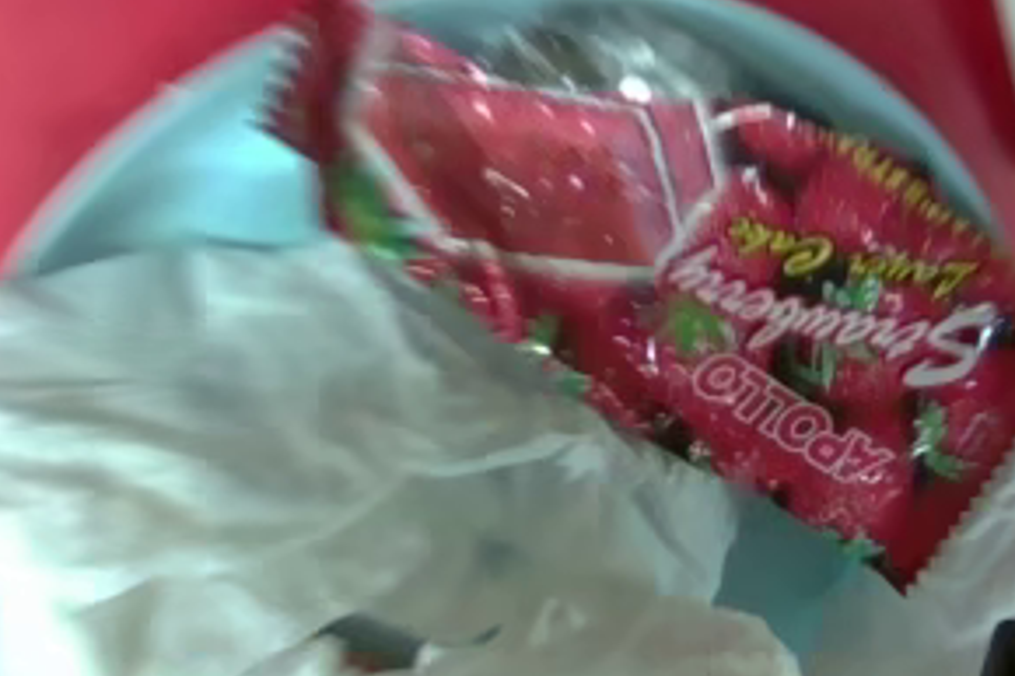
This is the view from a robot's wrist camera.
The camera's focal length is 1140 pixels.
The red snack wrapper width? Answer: 4.9 cm
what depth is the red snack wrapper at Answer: 18.0 cm
